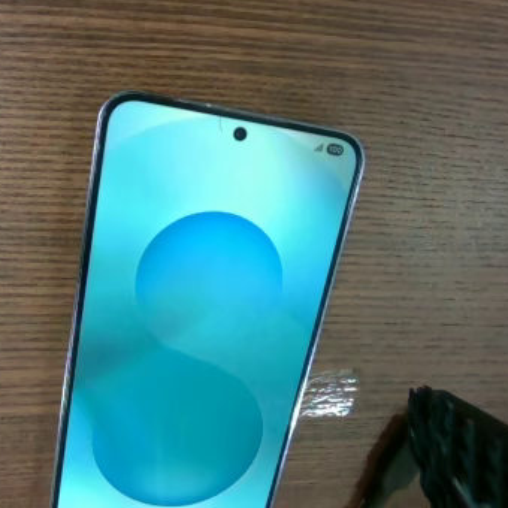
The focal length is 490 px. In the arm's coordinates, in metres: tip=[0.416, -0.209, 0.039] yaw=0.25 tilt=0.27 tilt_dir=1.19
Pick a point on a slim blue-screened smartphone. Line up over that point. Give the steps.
Slim blue-screened smartphone: at (224, 186)
Going straight down, the gripper lands at: (165, 326)
Offset right in the picture: about 0.015 m
Offset up in the picture: about 0.039 m
Picture right, in the arm's axes = (cos(yaw), sin(yaw)) = (cos(0.25), sin(0.25)) = (0.969, 0.247)
Picture up, in the arm's axes = (-sin(yaw), cos(yaw)) = (-0.247, 0.969)
Move = offset right * picture right + offset up * picture up = 0.015 * (0.969, 0.247) + 0.039 * (-0.247, 0.969) = (0.005, 0.041) m
Target = tip + move = (0.416, -0.209) + (0.005, 0.041) = (0.421, -0.168) m
Length of the move = sqrt(0.005^2 + 0.041^2) = 0.041 m
Lined up to begin with (within 0.02 m)? 0.041 >= 0.02, so no
